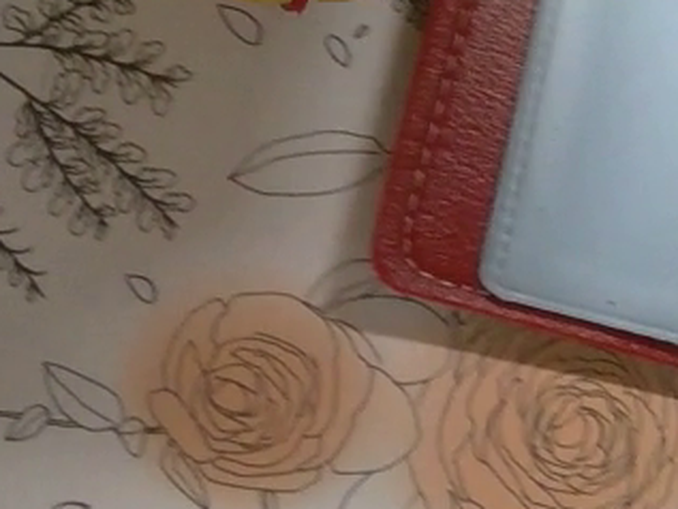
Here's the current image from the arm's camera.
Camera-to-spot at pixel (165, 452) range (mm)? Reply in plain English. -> The distance between the lens and the spot at pixel (165, 452) is 107 mm.
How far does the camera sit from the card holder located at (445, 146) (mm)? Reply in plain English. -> The camera is separated from the card holder located at (445, 146) by 109 mm.
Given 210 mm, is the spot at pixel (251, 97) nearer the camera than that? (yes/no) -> yes
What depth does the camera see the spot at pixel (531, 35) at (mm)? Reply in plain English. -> The spot at pixel (531, 35) sits 111 mm from the camera.
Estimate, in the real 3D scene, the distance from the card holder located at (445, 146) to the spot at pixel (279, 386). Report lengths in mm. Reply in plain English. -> From the card holder located at (445, 146) to the spot at pixel (279, 386) it is 38 mm.
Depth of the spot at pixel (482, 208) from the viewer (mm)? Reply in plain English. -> The spot at pixel (482, 208) appears at a camera distance of 109 mm.
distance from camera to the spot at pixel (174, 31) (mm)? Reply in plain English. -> By my estimate, the spot at pixel (174, 31) is 109 mm from the camera.
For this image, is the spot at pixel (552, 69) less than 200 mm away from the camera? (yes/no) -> yes
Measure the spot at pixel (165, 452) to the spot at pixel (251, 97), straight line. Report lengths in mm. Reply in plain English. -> Measured in 3D, the distance from the spot at pixel (165, 452) to the spot at pixel (251, 97) is 48 mm.
